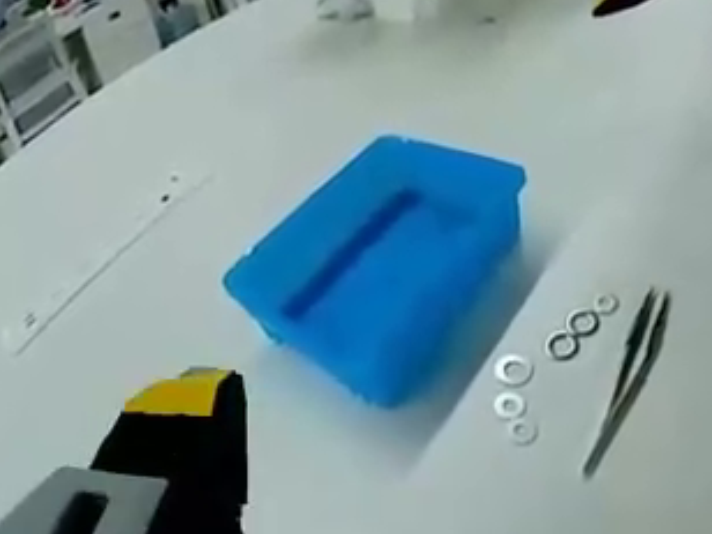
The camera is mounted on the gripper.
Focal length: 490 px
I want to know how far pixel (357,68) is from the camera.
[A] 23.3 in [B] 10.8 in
A
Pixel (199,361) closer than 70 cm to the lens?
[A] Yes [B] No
A
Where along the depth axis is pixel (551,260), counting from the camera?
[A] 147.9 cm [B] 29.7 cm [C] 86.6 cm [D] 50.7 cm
B
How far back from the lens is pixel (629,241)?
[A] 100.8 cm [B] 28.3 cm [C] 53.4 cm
B
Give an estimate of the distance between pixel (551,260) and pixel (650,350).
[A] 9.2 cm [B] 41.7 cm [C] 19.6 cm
A
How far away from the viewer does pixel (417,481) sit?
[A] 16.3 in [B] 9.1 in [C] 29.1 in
B
